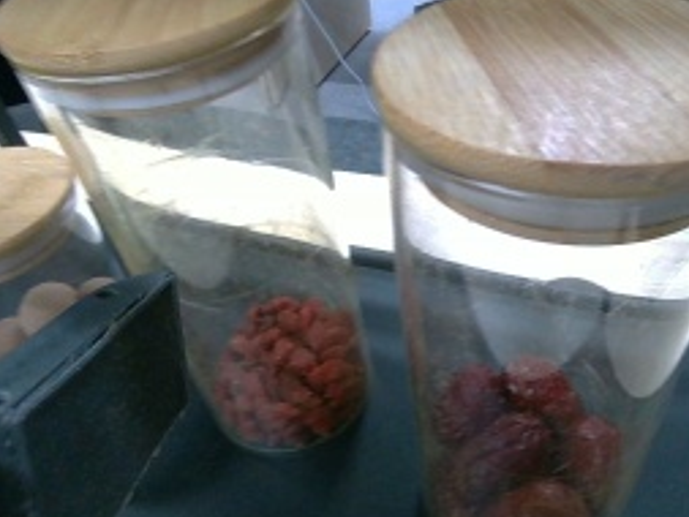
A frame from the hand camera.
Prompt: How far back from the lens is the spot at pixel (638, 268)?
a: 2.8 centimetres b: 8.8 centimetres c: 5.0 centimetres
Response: b

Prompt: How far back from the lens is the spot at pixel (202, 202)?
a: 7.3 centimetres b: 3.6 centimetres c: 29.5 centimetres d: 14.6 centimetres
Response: d

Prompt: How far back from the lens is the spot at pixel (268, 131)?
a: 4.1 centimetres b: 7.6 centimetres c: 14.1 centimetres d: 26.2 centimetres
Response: c

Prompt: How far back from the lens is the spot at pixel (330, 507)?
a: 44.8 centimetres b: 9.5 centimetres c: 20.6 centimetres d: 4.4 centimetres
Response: c

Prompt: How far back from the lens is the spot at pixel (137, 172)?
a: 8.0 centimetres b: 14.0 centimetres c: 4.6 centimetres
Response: b

